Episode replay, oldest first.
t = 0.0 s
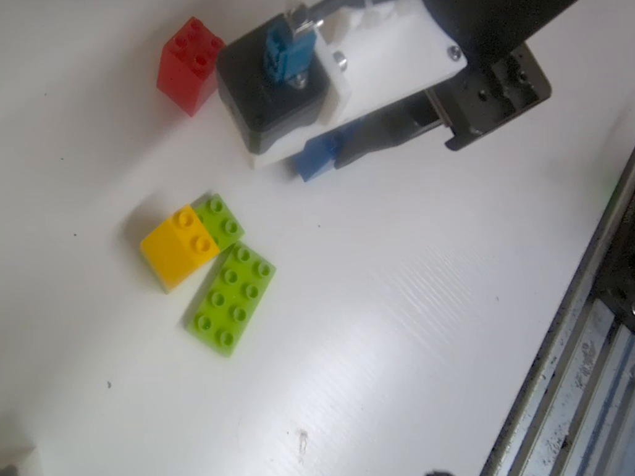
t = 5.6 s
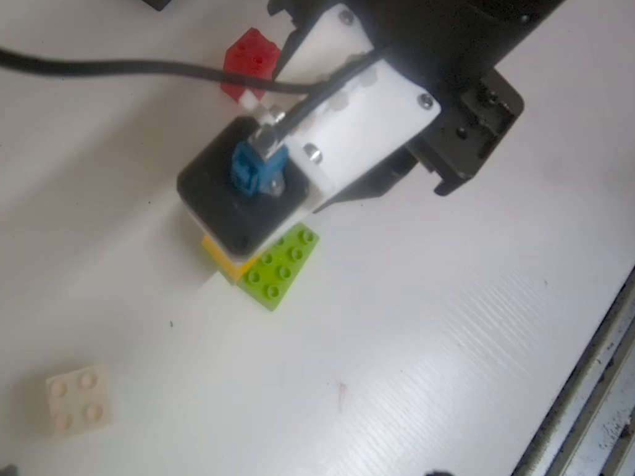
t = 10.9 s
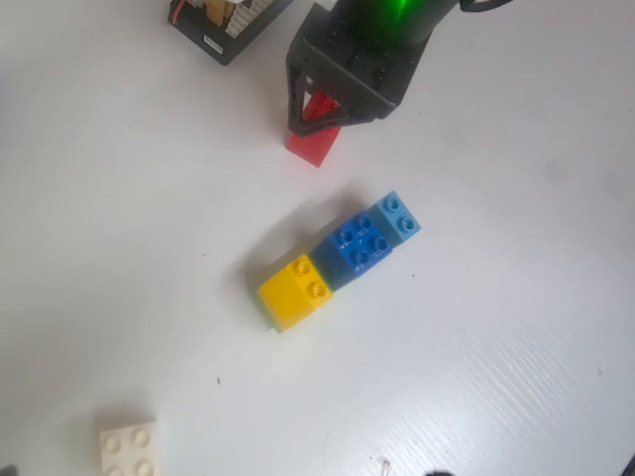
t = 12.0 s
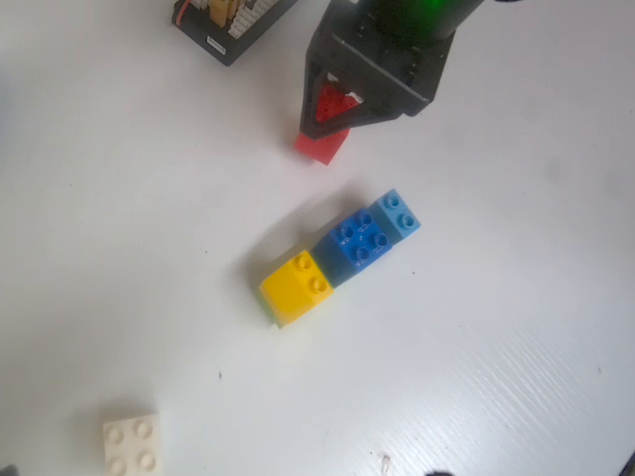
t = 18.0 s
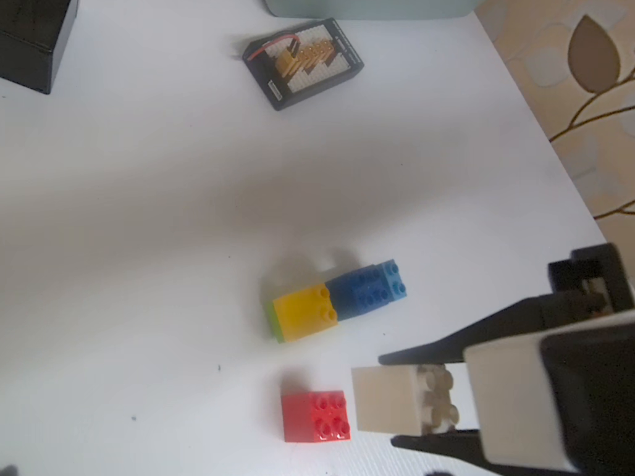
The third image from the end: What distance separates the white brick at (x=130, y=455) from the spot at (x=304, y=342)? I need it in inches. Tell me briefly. Best guess: 5.4 inches.
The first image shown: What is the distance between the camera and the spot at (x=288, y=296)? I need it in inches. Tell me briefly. It's roughly 10.9 inches from the lens.
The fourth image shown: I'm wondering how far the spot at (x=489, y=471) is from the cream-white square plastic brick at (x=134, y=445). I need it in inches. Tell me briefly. I'd say 9.5 inches.
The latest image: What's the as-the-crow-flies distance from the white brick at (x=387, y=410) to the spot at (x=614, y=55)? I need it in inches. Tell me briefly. Estimated: 28.6 inches.
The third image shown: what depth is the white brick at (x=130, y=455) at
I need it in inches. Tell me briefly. Somewhere near 8.0 inches.
